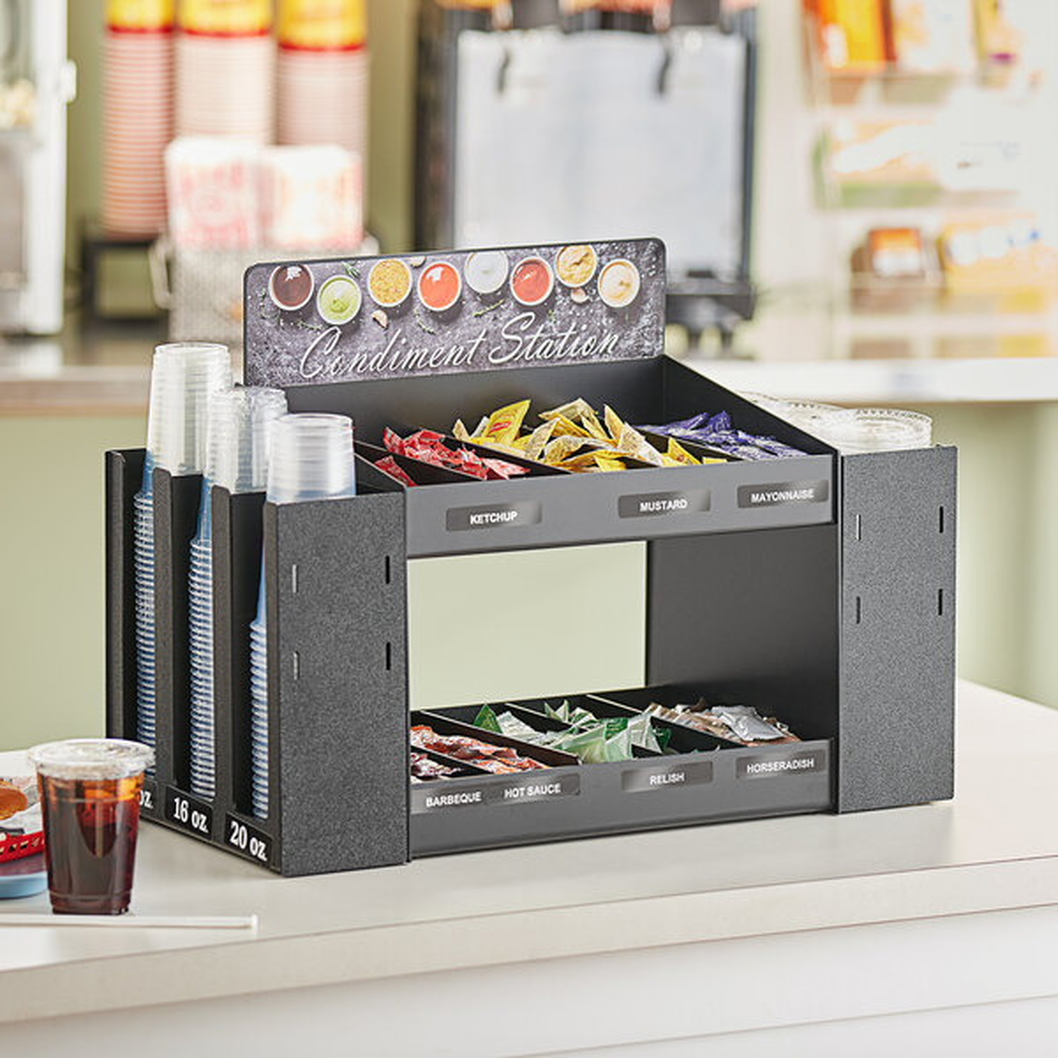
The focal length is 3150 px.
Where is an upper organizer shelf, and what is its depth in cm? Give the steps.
Position in the image: (515, 362)
Edges: (245, 314), (833, 494)
Size in pixels = sqrt((833 - 245)**2 + (494 - 314)**2) = 615 px
Real size ~ 53.3 cm
Depth = focal length * real size / size in pixels = 3150 * 53.3 / 615 = 273.0 cm
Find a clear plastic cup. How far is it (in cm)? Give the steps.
Position in the image: (90, 820)
Edges: (89, 914), (92, 739)
Size in pixels = sqrt((92 - 89)**2 + (914 - 739)**2) = 175 px
Real size ~ 13.5 cm
Depth = focal length * real size / size in pixels = 3150 * 13.5 / 175 = 243.0 cm
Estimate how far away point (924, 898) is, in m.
2.56
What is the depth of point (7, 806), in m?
2.62
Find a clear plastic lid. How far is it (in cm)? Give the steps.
Position in the image: (90, 759)
Edges: (30, 759), (152, 759)
Size in pixels = 152 - 30 = 122 px
Real size ~ 9.4 cm
Depth = focal length * real size / size in pixels = 3150 * 9.4 / 122 = 242.7 cm
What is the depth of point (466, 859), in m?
2.59
